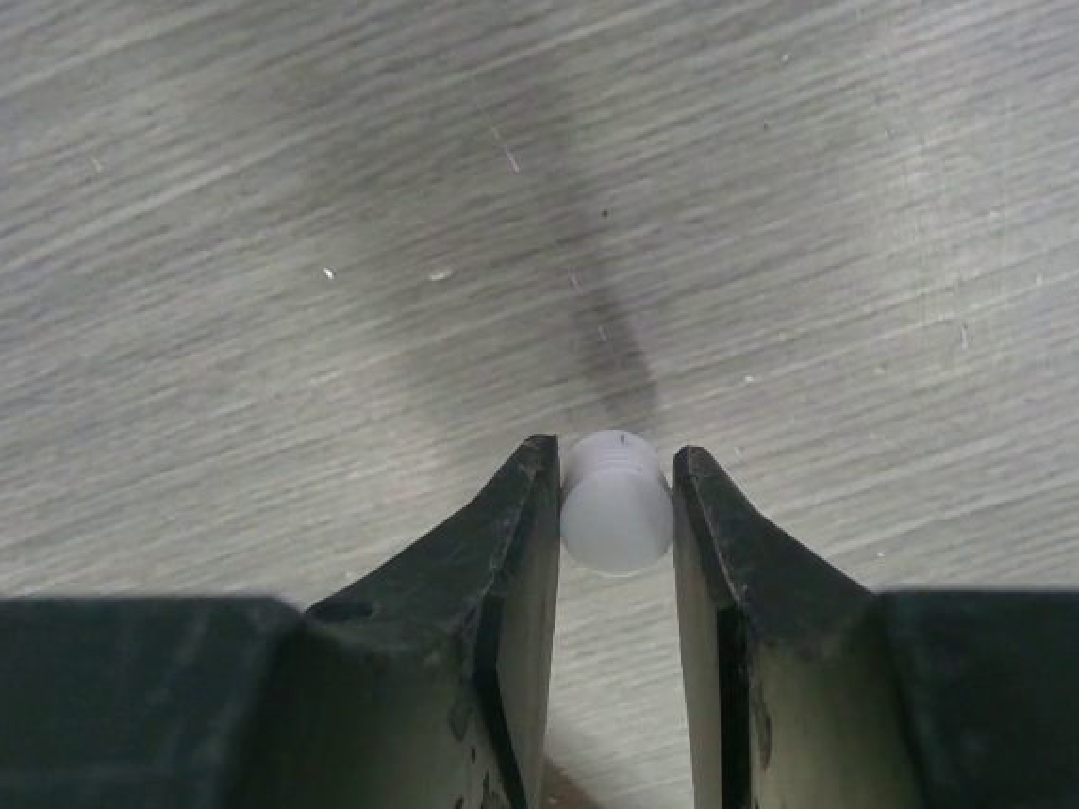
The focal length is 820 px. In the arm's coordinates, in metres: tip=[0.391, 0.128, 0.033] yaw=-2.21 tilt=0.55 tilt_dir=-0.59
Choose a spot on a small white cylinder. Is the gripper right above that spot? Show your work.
Small white cylinder: pixel (617, 517)
Going straight down, the gripper lands at: (617, 465)
Offset right in the picture ≈ 0.001 m
Offset up in the picture ≈ -0.004 m
Picture right, in the arm's axes = (cos(yaw), sin(yaw)) = (cos(-2.21), sin(-2.21)) = (-0.597, -0.803)
Picture up, in the arm's axes = (-sin(yaw), cos(yaw)) = (0.803, -0.597)
Move = offset right × picture right + offset up × picture up = 0.001 × (-0.597, -0.803) + (-0.004) × (0.803, -0.597) = (-0.004, 0.002) m
Target = tip + move = (0.391, 0.128) + (-0.004, 0.002) = (0.387, 0.130) m
Distance to move = √((-0.004)² + 0.002²) = 0.004 m
Lined up (within 0.02 m)? 0.004 < 0.02, so yes
